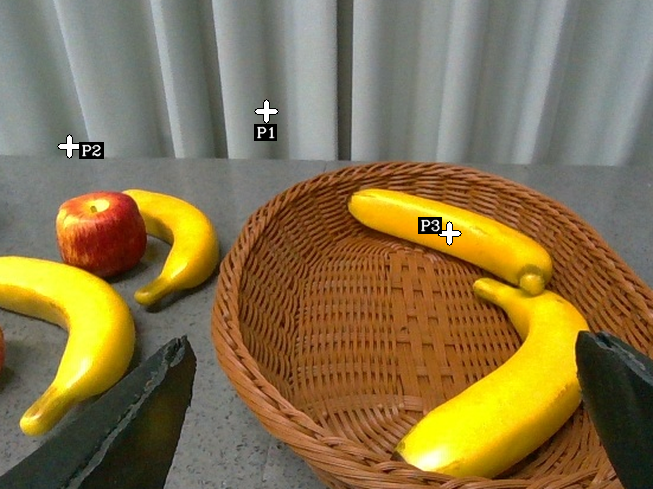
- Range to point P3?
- From the viewpoint of this photo, point P3 is 37.5 centimeters away.
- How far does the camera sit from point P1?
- Relative to the camera, point P1 sits at a depth of 64.6 centimeters.
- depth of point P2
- From the viewpoint of this photo, point P2 is 68.2 centimeters away.
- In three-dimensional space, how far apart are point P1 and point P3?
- From point P1 to point P3 it is 36.8 centimeters.
